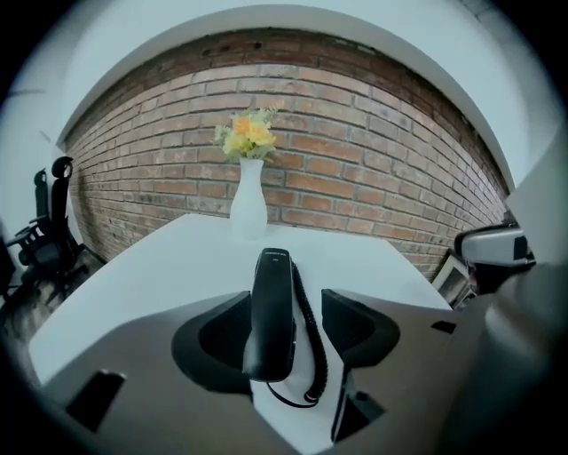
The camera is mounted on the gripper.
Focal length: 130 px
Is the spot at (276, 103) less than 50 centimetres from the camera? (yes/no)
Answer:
Yes.
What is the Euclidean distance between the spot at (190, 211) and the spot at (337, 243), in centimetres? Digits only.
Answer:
53.9
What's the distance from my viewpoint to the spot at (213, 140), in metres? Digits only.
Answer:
0.355
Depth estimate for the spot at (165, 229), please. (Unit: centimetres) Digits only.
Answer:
32.1
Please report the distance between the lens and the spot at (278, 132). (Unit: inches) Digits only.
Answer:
13.7
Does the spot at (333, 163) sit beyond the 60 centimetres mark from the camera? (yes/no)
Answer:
No.
